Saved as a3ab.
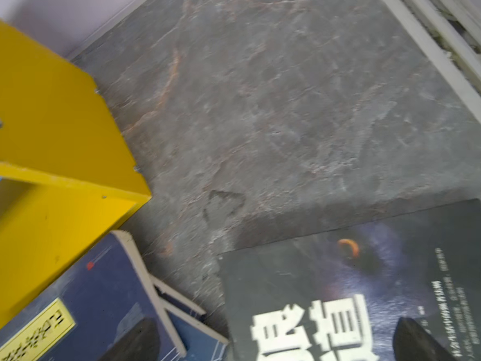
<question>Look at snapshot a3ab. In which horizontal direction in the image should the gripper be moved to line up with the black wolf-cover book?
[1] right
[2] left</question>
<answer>[1] right</answer>
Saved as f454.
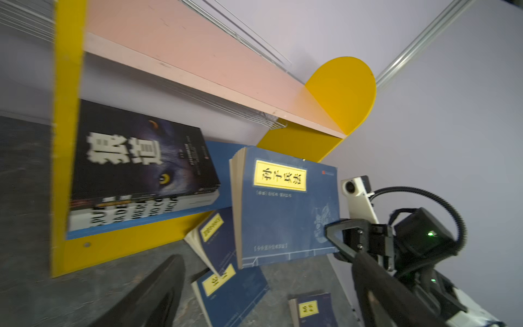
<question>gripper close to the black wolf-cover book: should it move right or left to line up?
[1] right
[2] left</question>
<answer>[2] left</answer>
